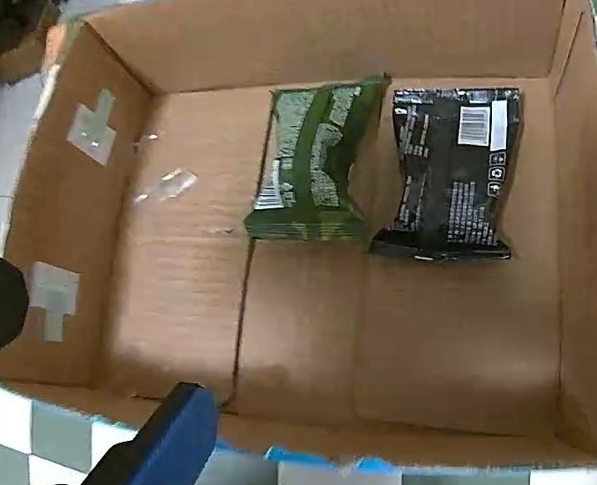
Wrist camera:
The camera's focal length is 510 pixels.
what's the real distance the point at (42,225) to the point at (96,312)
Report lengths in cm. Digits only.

8.1

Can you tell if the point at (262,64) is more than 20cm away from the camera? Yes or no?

yes

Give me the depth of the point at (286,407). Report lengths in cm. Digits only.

31.2

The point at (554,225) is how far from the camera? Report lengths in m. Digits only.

0.288

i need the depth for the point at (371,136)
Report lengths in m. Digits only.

0.341

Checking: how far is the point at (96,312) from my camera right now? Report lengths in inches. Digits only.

14.5

